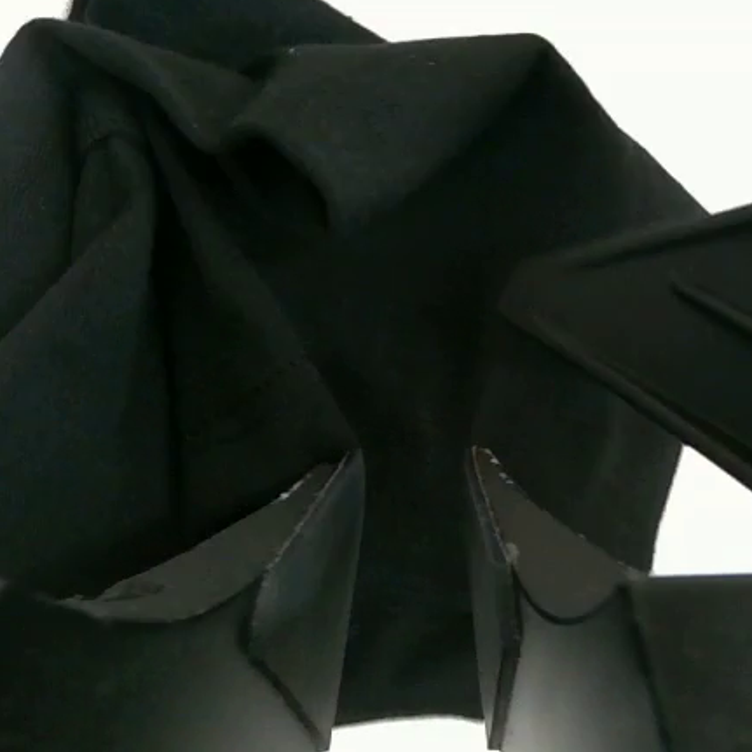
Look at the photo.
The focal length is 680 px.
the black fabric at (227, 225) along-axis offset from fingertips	32 millimeters
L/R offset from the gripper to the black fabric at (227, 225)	left 37 millimeters
